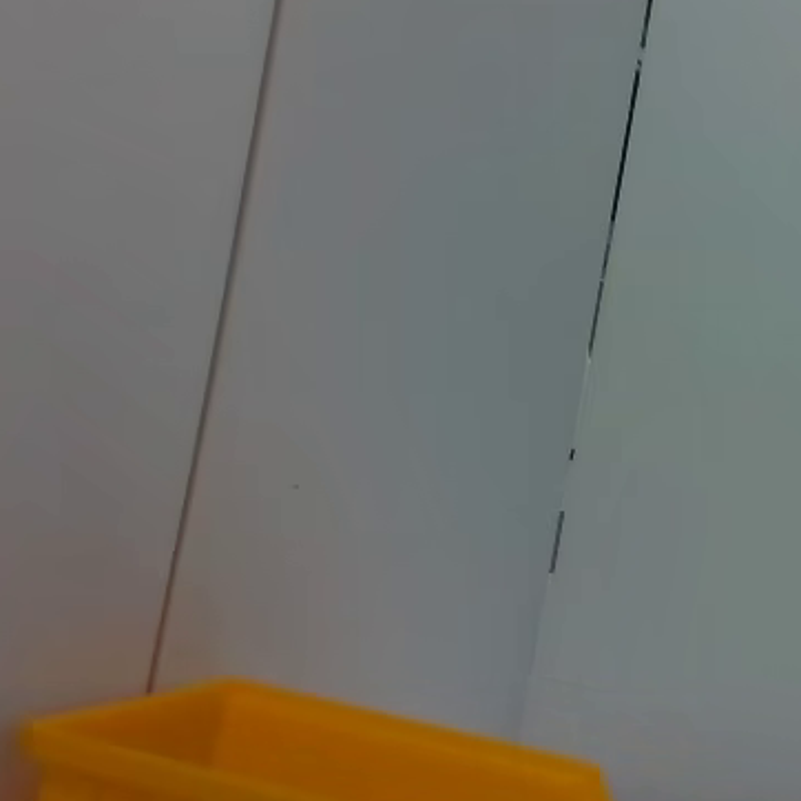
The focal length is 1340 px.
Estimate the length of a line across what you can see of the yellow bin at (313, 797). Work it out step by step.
True size: about 21.7 cm
Edge pixels: (43, 784), (602, 784)
Size in the image = 602 - 43 = 559 px
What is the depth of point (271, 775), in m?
0.599
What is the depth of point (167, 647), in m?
0.586
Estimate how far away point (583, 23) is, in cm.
89.6
